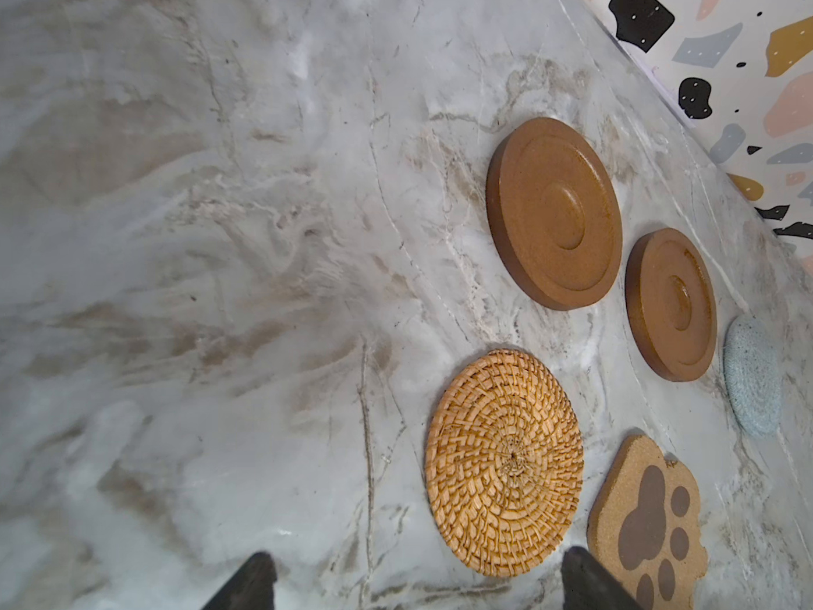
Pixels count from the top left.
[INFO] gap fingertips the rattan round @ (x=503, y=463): 113 mm
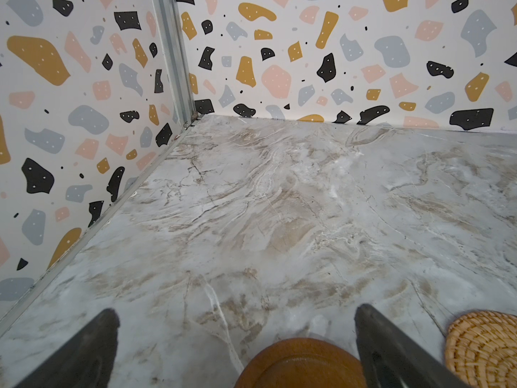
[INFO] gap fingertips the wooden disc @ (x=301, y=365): 103 mm
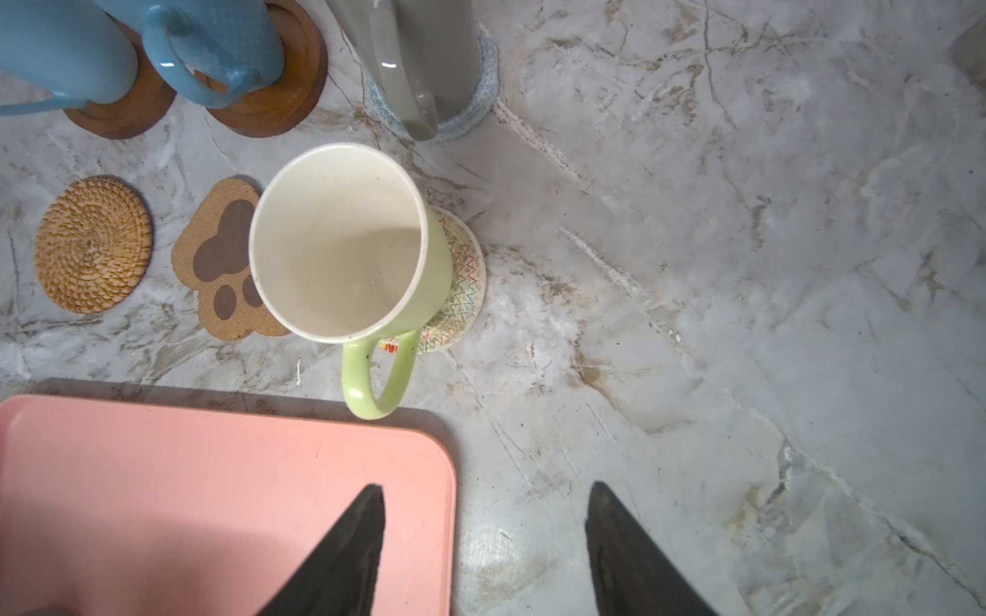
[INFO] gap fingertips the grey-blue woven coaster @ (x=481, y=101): 251 mm
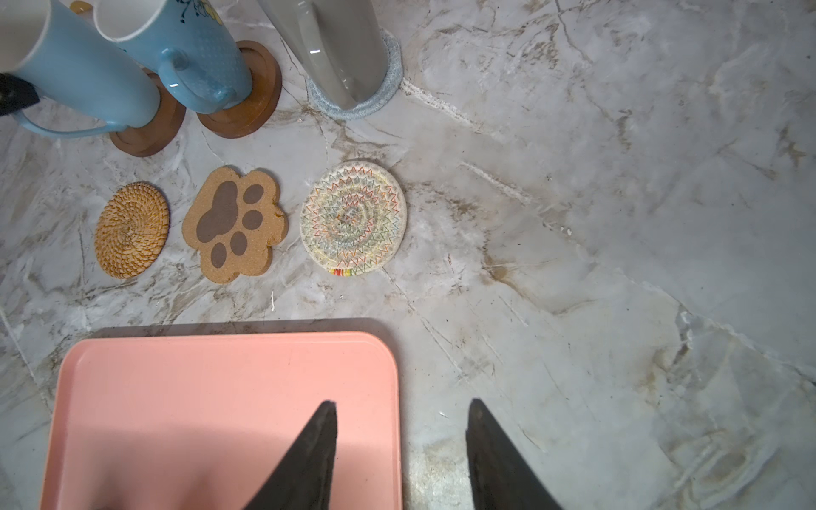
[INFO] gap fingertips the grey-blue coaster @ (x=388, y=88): 277 mm
